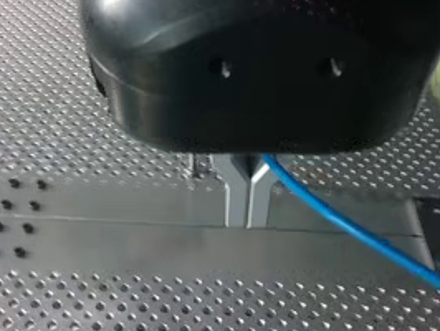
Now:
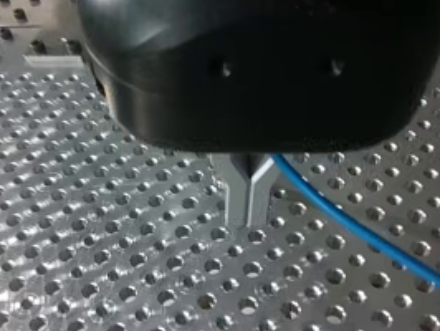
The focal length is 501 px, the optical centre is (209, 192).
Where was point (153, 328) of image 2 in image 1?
out of view
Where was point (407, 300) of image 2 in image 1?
out of view
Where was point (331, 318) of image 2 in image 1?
out of view
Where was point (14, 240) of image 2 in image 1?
out of view
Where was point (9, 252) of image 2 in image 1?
out of view
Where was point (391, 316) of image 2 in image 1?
out of view
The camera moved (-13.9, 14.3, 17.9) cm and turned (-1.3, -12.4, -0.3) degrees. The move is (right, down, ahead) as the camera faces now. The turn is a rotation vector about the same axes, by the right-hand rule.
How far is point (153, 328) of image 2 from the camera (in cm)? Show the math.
Match in image 1: out of view, so can't triangulate
Estimated depth: about 23.8 cm
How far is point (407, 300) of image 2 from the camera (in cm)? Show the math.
Match in image 1: out of view, so can't triangulate
Estimated depth: about 23.3 cm
